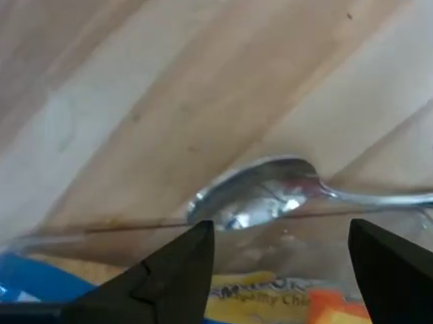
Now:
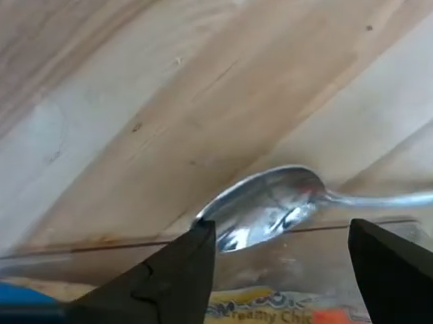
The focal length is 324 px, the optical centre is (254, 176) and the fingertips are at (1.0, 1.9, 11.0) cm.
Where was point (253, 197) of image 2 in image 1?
[249, 188]
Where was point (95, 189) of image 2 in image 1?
[103, 174]
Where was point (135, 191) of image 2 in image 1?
[139, 176]
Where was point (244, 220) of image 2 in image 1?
[243, 207]
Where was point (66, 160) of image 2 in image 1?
[76, 148]
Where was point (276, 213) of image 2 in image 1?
[272, 202]
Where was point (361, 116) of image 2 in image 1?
[351, 101]
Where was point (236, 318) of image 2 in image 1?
[240, 300]
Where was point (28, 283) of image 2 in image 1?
[49, 259]
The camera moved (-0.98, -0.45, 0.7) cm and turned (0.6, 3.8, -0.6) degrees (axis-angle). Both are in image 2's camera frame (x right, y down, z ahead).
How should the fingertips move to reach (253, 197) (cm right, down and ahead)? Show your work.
Same point in image 1: (249, 188)
Lens distortion: small
Corrected for the turn = (249, 188) rotated by (-0.6, -3.8, 0.6) degrees = (227, 191)
Disparity in x = 227 - 253 = -26 px
Pixels from centre = 227 - 254 = -27 px
Depth = (focal length * move right - pixels from centre * move ahead) / disparity = (324 * (-0.98) - (-27) * 0.7) / (-26) = (-317.52 - (-18.9)) / (-26) = -298.62 / (-26) = 11.5 cm
Right of the camera = (x - centre x) * depth / focal length = (253 - 254) * 11.5 / 324 = 0.0 cm
Down from the camera = (y - centre y) * depth / focal length = (197 - 176) * 11.5 / 324 = 0.7 cm
Offset = (right, down, depth) - fingertips = (0.0, 0.7, 11.5) - (1.0, 1.9, 11.0) = (-1.0, -1.2, 0.5) cm
If I closed now, would that point be between the fingertips? maybe
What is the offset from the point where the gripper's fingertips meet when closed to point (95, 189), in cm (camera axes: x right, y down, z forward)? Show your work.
Same point in image 1: (103, 174)
Lens distortion: small
Corrected for the turn = (103, 174) rotated by (-0.6, -3.8, 0.6) degrees = (76, 176)
Disparity in x = 76 - 95 = -19 px
Pixels from centre = 76 - 254 = -178 px
Depth = (focal length * move right - pixels from centre * move ahead) / disparity = (324 * (-0.98) - (-178) * 0.7) / (-19) = (-317.52 - (-124.6)) / (-19) = -192.92 / (-19) = 10.2 cm
Right of the camera = (x - centre x) * depth / focal length = (95 - 254) * 10.2 / 324 = -5.0 cm
Down from the camera = (y - centre y) * depth / focal length = (189 - 176) * 10.2 / 324 = 0.4 cm
Offset = (right, down, depth) - fingertips = (-5.0, 0.4, 10.2) - (1.0, 1.9, 11.0) = (-6.0, -1.5, -0.8) cm
If I closed now, would that point be between the fingertips? no
